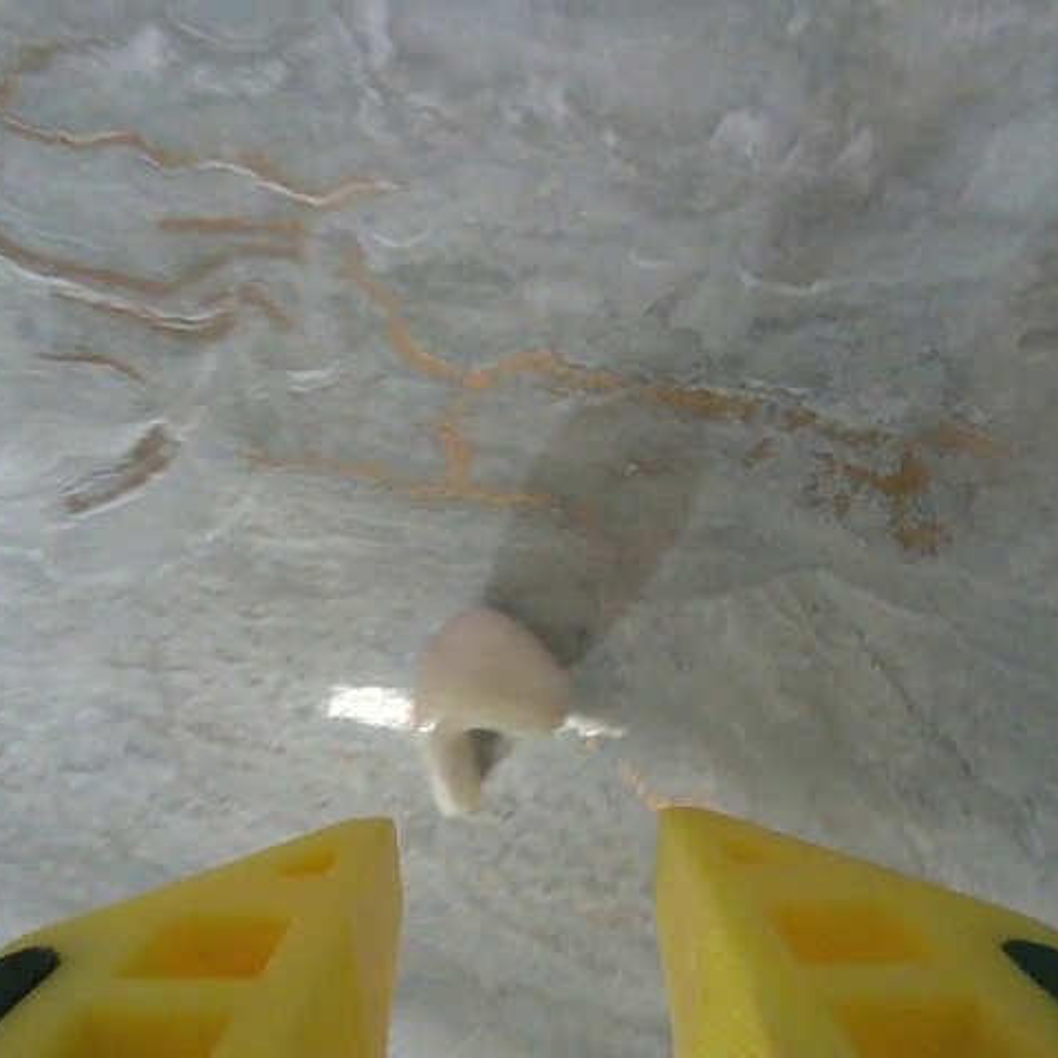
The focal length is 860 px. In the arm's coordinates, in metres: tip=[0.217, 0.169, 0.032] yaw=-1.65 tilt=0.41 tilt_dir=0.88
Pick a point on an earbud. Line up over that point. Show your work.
Earbud: pixel (481, 695)
Spot straight below the gripper: (582, 764)
Gap right in the image ≈ -0.010 m
Gap up in the image ≈ 0.011 m
Image right, in the arm's axes = (cos(yaw), sin(yaw)) = (cos(-1.65), sin(-1.65)) = (-0.079, -0.997)
Image up, in the arm's axes = (-sin(yaw), cos(yaw)) = (0.997, -0.079)
Move = gap right * image right + gap up * image up = -0.010 * (-0.079, -0.997) + 0.011 * (0.997, -0.079) = (0.012, 0.009) m
Target = tip + move = (0.217, 0.169) + (0.012, 0.009) = (0.229, 0.178) m
Distance to move = sqrt(0.012^2 + 0.009^2) = 0.015 m
Lined up to begin with (within 0.02 m)? 0.015 < 0.02, so yes
